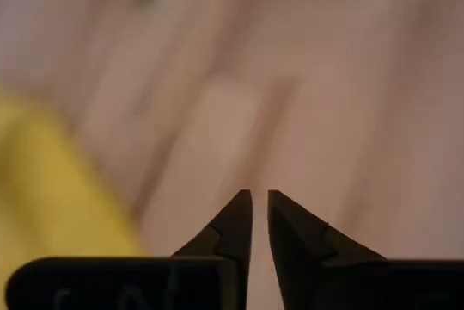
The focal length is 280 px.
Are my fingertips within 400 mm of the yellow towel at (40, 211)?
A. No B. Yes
B
